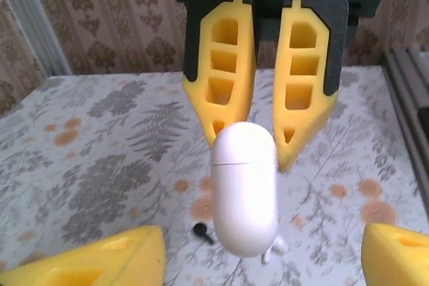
I'm curious how wide the single charging case seen at 245,196 is. (in inches) Number only.
0.8
What's the distance from my viewpoint to the table seen at 78,127 (inches)? Number only.
24.1
Report the depth value at the single charging case seen at 245,196. (in inches) Number only.
4.3
From end to end, how long is the single charging case seen at 245,196 (inches)? Number only.
1.7
